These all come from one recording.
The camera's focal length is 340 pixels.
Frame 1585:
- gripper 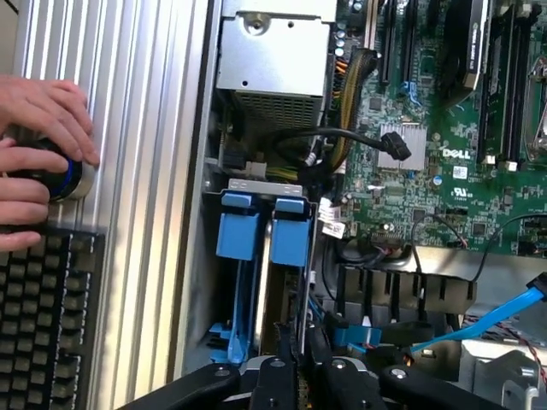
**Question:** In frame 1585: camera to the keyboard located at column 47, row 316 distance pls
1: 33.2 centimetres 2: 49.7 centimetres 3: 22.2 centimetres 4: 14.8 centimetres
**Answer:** 1

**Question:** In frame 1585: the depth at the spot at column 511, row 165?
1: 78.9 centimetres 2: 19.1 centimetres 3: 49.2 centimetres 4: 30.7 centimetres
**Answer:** 4

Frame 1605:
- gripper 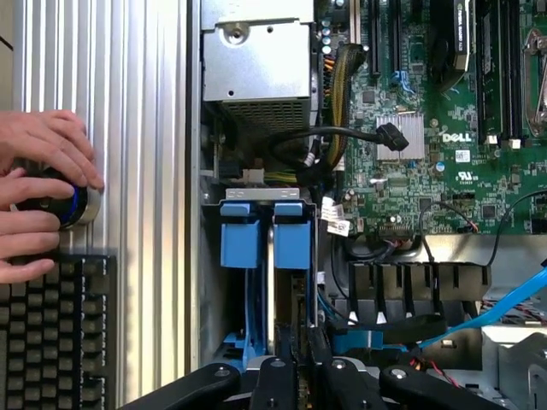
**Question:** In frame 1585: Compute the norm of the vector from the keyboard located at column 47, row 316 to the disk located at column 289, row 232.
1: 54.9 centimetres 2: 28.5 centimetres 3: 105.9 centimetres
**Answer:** 2

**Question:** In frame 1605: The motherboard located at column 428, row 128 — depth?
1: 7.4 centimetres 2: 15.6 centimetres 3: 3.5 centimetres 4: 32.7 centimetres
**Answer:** 4

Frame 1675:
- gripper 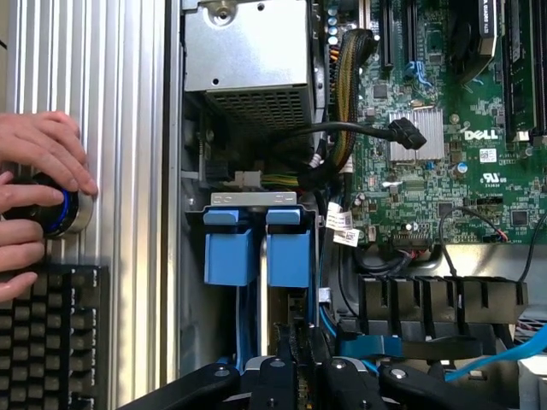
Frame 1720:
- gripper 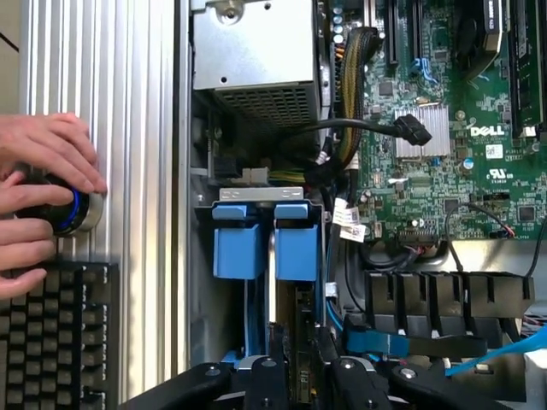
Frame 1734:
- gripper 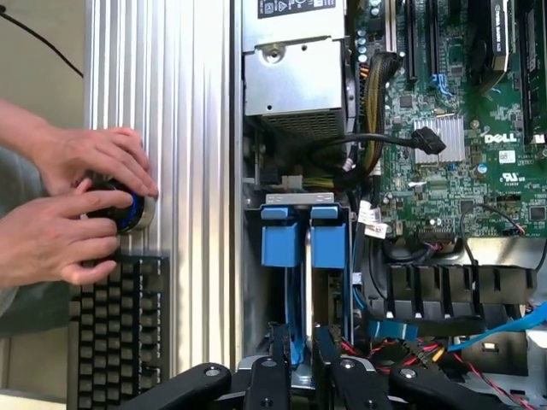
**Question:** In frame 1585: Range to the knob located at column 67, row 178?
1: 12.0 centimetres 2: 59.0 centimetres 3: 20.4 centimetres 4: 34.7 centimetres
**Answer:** 4

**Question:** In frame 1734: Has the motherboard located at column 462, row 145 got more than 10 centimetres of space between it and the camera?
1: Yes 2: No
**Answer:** 1

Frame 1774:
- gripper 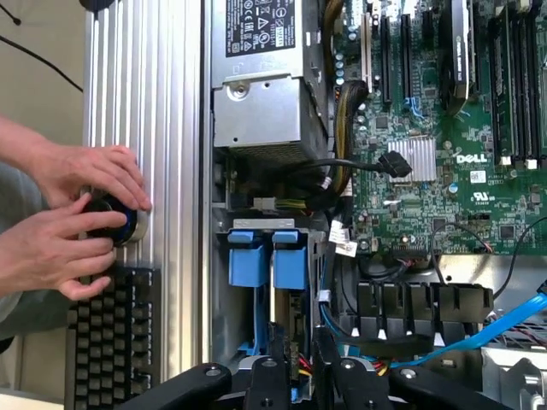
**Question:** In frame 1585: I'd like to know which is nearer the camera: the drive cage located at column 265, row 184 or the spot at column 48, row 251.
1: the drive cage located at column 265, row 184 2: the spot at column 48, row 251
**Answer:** 1

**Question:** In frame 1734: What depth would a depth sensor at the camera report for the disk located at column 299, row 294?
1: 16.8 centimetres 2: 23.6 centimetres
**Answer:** 2

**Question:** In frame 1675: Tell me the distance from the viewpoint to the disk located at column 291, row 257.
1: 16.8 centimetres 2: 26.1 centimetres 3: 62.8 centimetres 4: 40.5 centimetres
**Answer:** 1

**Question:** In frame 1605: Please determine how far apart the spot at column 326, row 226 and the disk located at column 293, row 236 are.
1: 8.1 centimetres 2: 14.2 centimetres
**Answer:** 1

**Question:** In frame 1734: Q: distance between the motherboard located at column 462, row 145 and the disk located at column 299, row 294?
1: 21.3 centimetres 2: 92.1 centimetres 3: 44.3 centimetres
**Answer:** 1

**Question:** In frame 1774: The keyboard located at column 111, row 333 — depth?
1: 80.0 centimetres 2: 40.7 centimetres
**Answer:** 2

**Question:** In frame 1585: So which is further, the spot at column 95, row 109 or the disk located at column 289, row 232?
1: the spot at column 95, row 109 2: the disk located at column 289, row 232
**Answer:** 1

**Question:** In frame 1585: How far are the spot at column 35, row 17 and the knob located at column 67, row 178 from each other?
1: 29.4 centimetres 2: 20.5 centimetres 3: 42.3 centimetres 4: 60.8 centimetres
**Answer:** 2

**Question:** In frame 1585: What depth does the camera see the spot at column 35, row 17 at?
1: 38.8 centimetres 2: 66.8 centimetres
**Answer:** 1

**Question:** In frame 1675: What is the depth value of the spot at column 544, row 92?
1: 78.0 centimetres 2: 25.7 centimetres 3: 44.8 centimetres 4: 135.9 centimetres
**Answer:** 2

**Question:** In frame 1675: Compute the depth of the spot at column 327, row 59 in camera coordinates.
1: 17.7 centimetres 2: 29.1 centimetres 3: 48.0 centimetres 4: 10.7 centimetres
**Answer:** 2

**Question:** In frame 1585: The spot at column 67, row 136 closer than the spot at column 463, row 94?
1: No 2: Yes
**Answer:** 1

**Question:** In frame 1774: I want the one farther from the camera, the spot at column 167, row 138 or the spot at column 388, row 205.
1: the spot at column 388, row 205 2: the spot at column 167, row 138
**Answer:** 2

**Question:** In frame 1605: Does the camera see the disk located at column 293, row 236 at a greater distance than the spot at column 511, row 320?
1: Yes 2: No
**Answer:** 2

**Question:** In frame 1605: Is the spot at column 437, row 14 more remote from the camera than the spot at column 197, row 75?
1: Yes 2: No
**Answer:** 1

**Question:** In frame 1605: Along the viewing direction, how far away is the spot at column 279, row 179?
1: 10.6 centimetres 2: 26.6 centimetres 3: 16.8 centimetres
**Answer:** 2

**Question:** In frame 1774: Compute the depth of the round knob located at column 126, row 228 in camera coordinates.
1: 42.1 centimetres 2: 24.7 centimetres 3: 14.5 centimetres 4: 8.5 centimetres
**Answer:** 1

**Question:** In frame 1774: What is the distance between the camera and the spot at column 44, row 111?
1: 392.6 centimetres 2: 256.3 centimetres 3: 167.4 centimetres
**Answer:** 3

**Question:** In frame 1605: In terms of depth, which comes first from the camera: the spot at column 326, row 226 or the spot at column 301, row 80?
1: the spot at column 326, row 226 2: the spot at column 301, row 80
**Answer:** 2

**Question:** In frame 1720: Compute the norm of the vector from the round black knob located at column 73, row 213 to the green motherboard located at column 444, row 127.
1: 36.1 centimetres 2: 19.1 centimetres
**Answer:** 1

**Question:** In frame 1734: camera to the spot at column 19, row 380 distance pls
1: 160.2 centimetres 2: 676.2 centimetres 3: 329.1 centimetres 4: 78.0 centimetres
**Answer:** 1

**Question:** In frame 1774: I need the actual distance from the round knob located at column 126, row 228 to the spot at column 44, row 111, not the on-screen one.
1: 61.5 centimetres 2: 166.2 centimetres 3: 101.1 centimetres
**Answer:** 2

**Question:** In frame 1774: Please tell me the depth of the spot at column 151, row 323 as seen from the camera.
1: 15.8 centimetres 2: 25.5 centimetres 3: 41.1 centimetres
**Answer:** 3

